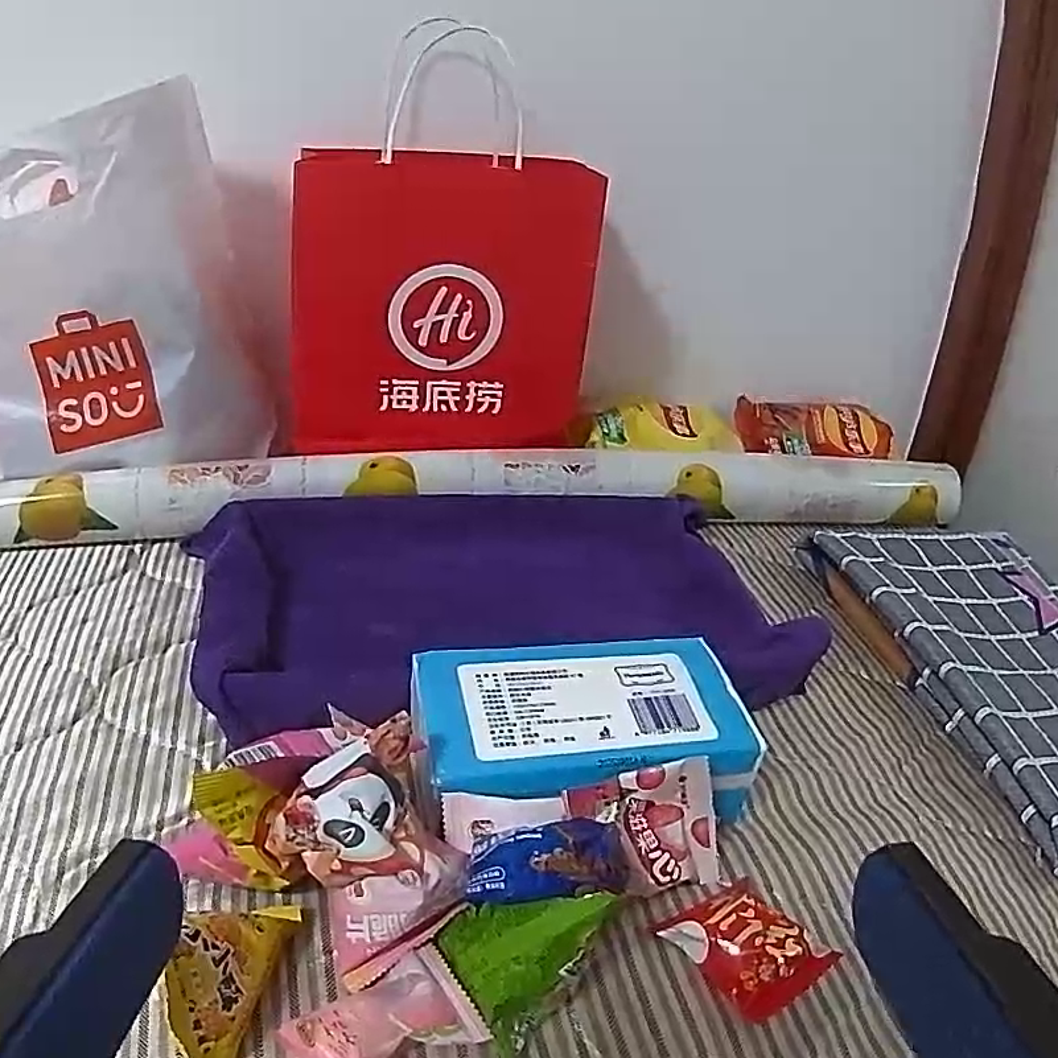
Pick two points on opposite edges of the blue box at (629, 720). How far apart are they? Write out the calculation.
Real size ≈ 16.3 cm
Edge pixels: (414, 699), (757, 734)
Apparent size = √((757 - 414)² + (734 - 699)²) = 345 px
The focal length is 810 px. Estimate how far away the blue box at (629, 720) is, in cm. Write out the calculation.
Depth = focal length · real size / apparent size = 810 · 16.3 / 345 = 38.3 cm
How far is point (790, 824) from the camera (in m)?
0.404
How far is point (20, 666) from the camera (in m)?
0.439
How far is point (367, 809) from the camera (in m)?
0.294
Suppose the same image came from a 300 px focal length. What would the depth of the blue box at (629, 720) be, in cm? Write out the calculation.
Depth = focal length · real size / apparent size = 300 · 16.3 / 345 = 14.2 cm
